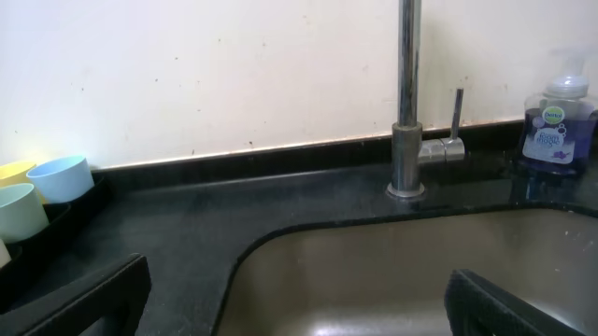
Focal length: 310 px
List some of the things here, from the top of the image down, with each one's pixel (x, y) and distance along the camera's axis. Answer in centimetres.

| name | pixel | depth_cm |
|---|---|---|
| purple soap bottle | [560, 120] | 40.3 |
| chrome faucet | [408, 149] | 39.6 |
| blue cup | [66, 178] | 45.3 |
| black tray | [31, 257] | 36.1 |
| metal sink | [391, 278] | 42.2 |

